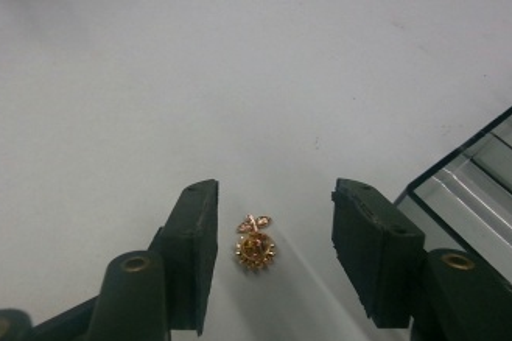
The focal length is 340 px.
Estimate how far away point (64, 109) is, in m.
0.160
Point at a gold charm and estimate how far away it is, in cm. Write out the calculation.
Position in the image: (254, 246)
Edge pixels: (255, 217), (255, 271)
Span in the image = 271 - 217 = 54 px
Actual span ≈ 2.1 cm
Distance = focal length * actual span / span in the image = 340 * 2.1 / 54 = 13.2 cm
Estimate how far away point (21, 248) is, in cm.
12.7
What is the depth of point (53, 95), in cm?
16.4
